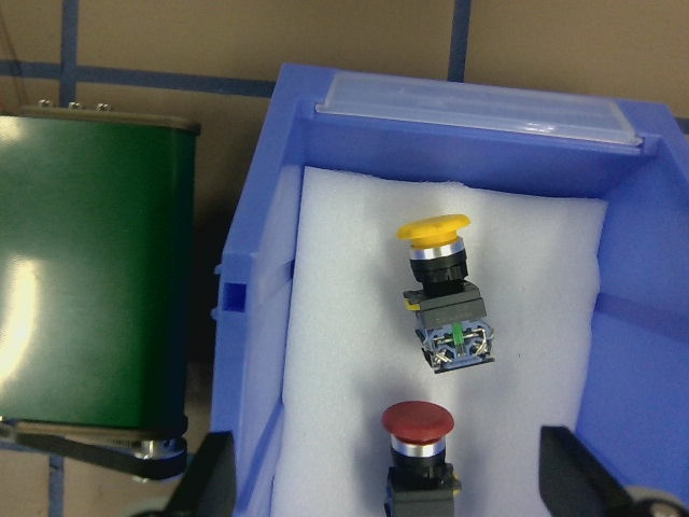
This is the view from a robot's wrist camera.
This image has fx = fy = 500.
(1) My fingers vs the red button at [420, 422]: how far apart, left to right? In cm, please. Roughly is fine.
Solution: 3 cm right
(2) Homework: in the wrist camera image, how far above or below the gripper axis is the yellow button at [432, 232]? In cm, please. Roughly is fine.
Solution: 6 cm up
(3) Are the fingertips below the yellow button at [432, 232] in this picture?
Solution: yes
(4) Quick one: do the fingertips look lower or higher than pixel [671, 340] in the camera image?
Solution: lower
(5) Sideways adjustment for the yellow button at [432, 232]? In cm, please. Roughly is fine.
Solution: 3 cm right
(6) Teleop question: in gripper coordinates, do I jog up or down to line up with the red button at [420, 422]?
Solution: down
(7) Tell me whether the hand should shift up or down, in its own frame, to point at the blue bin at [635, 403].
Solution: down
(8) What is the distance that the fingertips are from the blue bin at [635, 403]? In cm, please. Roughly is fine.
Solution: 15 cm
